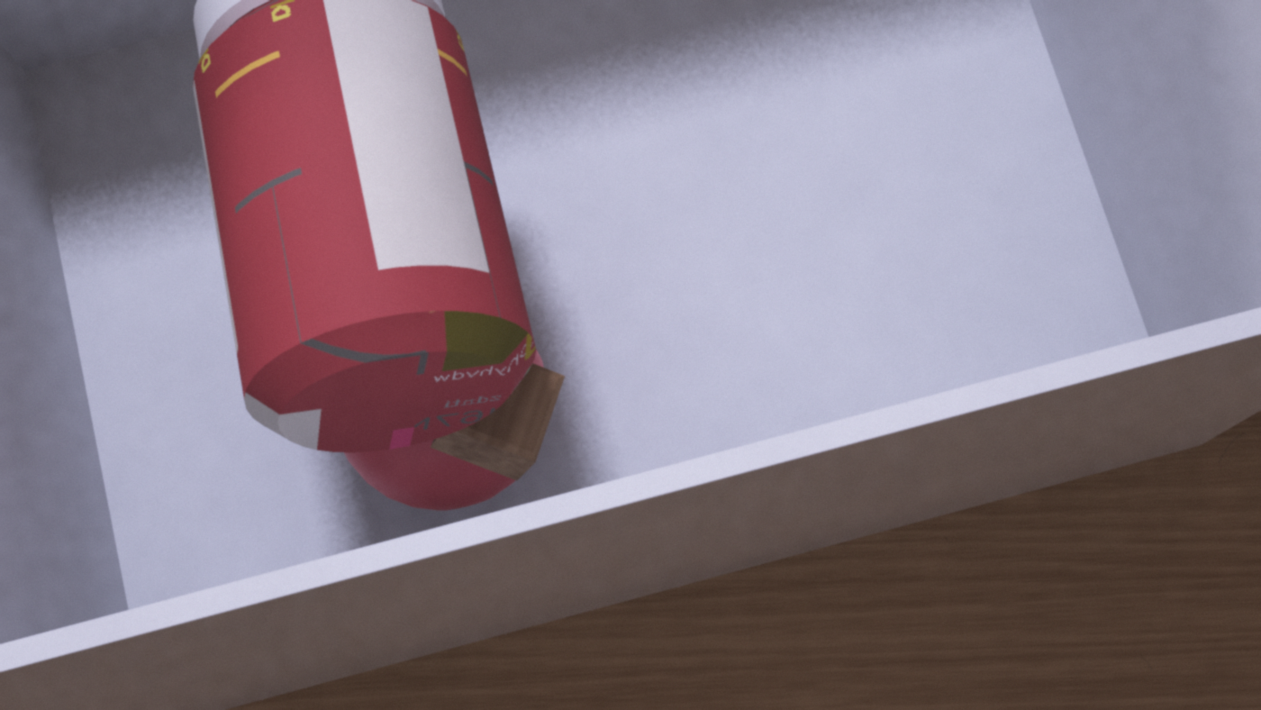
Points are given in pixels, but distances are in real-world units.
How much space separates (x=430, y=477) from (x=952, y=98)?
190mm

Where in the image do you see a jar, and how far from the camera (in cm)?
(357,221), 33.1 cm

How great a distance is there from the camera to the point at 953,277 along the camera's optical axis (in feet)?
1.53

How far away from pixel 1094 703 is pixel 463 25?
26.1 cm

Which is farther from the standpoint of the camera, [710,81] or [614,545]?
[710,81]

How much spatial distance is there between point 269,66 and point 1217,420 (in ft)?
0.79

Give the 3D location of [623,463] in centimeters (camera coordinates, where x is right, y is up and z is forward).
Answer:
(-0.2, -3.0, 45.6)

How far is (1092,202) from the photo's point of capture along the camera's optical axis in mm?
472

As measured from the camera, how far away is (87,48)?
0.48m

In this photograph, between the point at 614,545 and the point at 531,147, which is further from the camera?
the point at 531,147

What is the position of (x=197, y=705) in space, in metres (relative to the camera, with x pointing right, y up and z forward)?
(-0.109, -0.088, 0.417)

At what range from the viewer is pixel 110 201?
47.7 cm

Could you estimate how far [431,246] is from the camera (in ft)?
1.09

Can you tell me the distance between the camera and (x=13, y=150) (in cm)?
45.5

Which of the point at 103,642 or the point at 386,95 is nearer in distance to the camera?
the point at 103,642

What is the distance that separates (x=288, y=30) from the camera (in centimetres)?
34.9

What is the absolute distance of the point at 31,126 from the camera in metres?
0.48

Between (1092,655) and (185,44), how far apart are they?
0.31m
